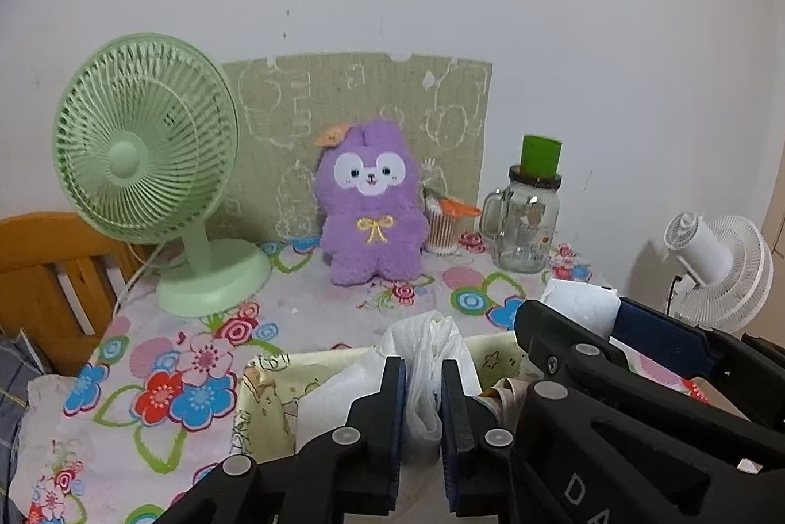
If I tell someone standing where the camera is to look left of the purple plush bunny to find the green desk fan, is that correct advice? yes
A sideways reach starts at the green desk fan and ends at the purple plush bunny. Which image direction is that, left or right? right
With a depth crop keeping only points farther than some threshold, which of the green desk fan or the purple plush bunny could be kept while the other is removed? the purple plush bunny
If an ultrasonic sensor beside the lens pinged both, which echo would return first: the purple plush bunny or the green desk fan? the green desk fan
